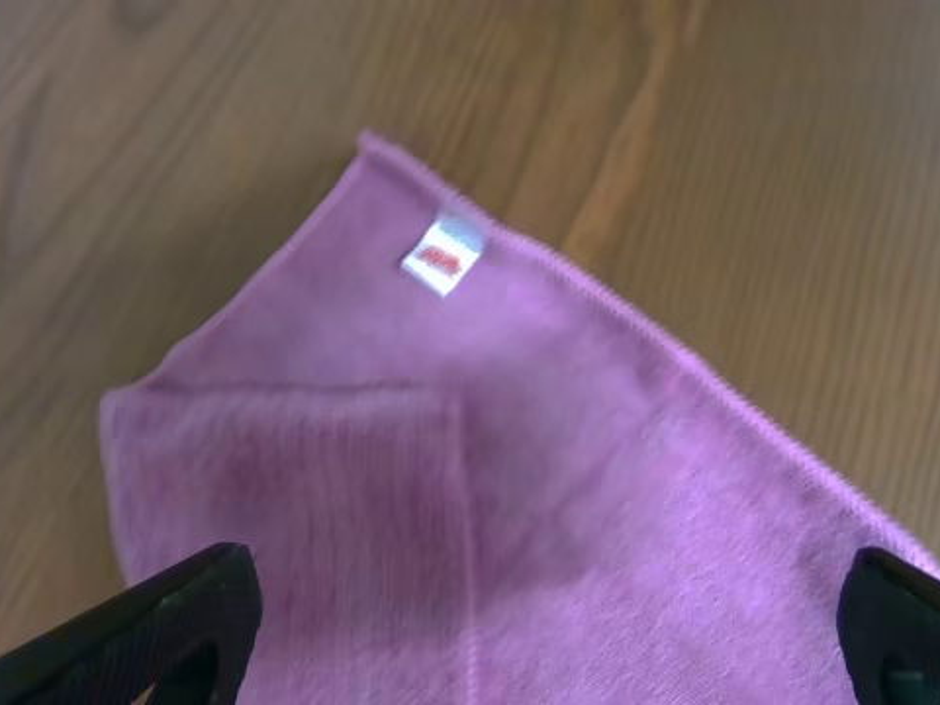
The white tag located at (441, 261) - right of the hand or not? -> no
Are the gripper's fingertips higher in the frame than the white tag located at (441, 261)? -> no
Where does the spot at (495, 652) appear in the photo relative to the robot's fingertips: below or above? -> below
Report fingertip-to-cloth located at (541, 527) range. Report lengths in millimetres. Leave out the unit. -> 120
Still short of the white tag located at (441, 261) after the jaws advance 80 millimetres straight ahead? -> yes
